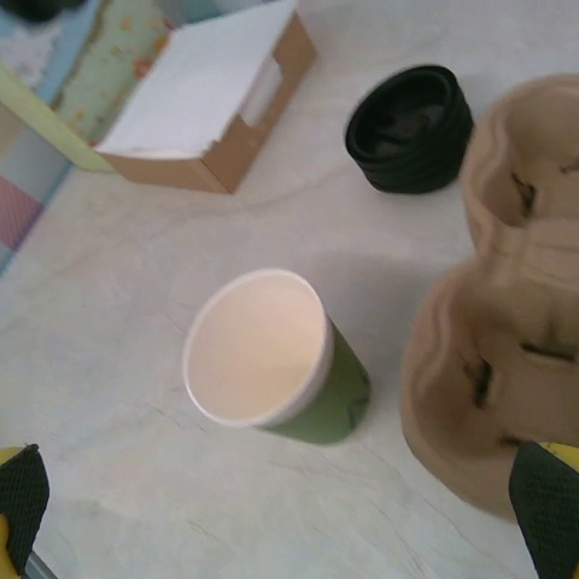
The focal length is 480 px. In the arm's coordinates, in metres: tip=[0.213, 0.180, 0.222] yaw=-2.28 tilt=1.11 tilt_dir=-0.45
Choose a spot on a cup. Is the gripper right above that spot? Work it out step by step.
Cup: pixel (269, 364)
Where the gripper would land: (466, 553)
Offset right in the picture ≈ -0.078 m
Offset up in the picture ≈ 0.097 m
Picture right, in the arm's axes = (cos(yaw), sin(yaw)) = (cos(-2.28), sin(-2.28)) = (-0.651, -0.759)
Picture up, in the arm's axes = (-sin(yaw), cos(yaw)) = (0.759, -0.651)
Move = offset right × picture right + offset up × picture up = -0.078 × (-0.651, -0.759) + 0.097 × (0.759, -0.651) = (0.124, -0.004) m
Target = tip + move = (0.213, 0.180) + (0.124, -0.004) = (0.337, 0.176) m
Distance to move = √(0.124² + (-0.004)²) = 0.124 m
Lined up (within 0.02 m)? 0.124 ≥ 0.02, so no
